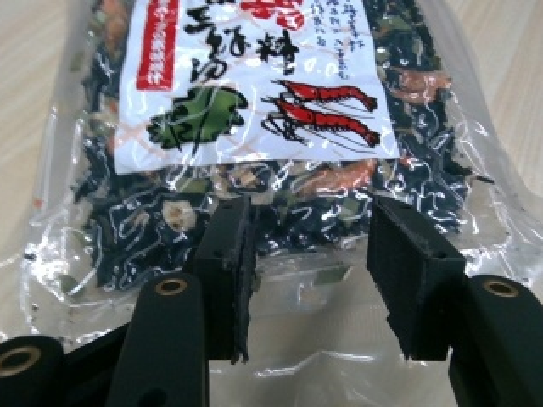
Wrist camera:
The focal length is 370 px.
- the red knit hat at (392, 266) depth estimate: red knit hat not found
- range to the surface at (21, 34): 178 mm
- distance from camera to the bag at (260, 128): 134 mm
